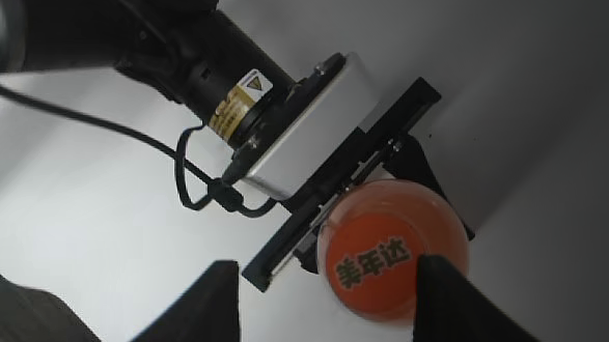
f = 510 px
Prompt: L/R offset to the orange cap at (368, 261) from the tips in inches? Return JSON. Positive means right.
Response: {"right_in": 0.6}

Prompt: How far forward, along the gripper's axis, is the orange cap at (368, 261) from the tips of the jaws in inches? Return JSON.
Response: {"result_in": 1.8}

